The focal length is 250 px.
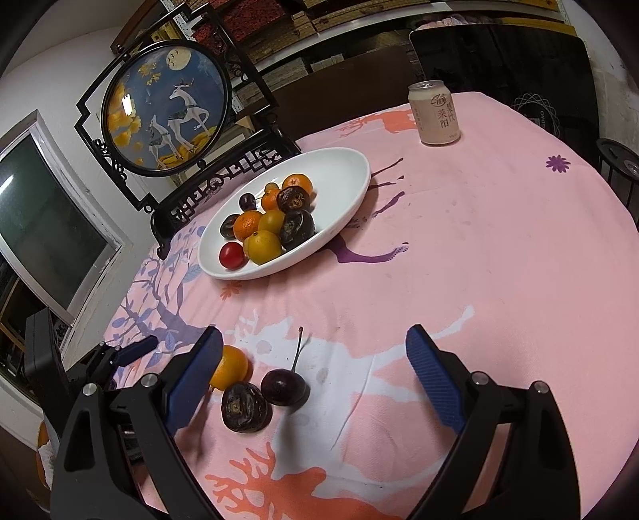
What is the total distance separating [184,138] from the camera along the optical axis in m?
0.411

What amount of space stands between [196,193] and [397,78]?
921 millimetres

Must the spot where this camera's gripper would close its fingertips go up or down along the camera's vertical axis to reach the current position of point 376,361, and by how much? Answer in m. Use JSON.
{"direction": "down", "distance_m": 0.030}

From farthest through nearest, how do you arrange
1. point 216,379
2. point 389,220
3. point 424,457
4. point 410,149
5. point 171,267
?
point 171,267
point 410,149
point 389,220
point 216,379
point 424,457

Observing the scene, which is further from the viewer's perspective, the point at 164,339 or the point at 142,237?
the point at 142,237

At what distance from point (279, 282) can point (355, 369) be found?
0.124 m

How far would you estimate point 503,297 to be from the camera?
131 mm

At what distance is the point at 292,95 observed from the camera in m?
0.948

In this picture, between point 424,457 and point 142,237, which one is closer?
point 424,457

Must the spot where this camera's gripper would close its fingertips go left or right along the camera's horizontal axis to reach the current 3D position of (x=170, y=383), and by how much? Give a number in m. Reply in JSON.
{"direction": "left", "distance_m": 0.053}

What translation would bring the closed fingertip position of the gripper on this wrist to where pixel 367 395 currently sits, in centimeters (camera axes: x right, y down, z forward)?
(3.1, 4.9, 0.8)

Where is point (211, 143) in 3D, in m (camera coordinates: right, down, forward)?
(-0.218, -0.245, 0.436)

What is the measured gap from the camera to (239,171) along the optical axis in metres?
0.488

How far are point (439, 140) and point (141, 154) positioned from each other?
1.855 feet

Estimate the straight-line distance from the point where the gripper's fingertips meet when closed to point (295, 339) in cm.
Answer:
7.2

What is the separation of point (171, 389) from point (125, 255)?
1.446m

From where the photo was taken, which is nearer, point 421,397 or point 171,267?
point 421,397

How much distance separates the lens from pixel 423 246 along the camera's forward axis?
0.643 ft

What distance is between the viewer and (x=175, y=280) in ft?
1.208

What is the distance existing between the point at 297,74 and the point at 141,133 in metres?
0.863

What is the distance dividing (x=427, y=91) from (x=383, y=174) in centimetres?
13.7

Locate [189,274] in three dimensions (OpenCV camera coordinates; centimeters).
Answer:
(-20.1, 2.1, 35.1)

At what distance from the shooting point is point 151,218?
18.78 inches

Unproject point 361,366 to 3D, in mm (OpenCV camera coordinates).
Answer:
(30, 71, 154)

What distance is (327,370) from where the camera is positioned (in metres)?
0.162

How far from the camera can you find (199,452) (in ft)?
0.481

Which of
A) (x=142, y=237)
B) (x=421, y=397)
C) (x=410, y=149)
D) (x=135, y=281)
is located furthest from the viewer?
(x=142, y=237)
